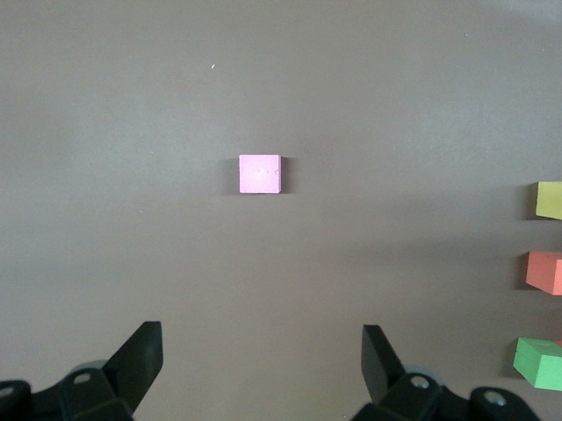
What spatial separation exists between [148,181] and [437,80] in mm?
526

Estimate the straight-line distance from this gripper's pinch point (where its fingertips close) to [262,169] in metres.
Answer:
0.40

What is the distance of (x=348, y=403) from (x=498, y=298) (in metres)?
0.34

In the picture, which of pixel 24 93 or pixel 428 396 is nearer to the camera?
pixel 428 396

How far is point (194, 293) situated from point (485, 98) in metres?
0.61

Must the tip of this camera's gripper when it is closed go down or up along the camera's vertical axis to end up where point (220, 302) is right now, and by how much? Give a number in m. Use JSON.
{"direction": "down", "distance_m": 0.100}

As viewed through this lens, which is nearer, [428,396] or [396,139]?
[428,396]

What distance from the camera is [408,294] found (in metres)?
0.62

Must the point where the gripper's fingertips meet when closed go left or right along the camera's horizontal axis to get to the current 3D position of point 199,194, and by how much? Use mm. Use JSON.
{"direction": "left", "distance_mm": 138}

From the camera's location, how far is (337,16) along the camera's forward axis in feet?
1.83

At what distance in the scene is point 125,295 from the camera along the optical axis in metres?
0.63

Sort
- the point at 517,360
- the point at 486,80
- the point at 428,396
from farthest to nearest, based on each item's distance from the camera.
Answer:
the point at 517,360 > the point at 486,80 > the point at 428,396

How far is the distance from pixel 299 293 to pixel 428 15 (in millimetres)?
521

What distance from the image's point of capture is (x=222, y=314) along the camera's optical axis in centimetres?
62.9

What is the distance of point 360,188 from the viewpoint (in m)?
0.59

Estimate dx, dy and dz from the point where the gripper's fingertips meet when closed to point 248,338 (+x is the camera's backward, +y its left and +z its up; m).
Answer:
(-0.469, 0.056, -0.169)

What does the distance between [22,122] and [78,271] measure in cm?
28.1

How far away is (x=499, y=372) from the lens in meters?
0.63

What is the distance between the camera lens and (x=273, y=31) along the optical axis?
0.56 meters

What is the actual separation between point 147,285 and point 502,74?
722mm

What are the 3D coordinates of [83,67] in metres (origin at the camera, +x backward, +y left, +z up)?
(-0.579, 0.343, 0.251)

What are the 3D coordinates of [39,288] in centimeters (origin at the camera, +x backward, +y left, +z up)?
(-63.0, 45.5, -13.9)

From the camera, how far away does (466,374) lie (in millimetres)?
633

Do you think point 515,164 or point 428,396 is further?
point 515,164

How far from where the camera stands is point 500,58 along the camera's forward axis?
0.56 metres

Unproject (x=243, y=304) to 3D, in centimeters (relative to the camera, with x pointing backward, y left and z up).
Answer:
(-62.5, 7.4, -16.7)

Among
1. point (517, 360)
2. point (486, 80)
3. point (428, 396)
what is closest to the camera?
point (428, 396)
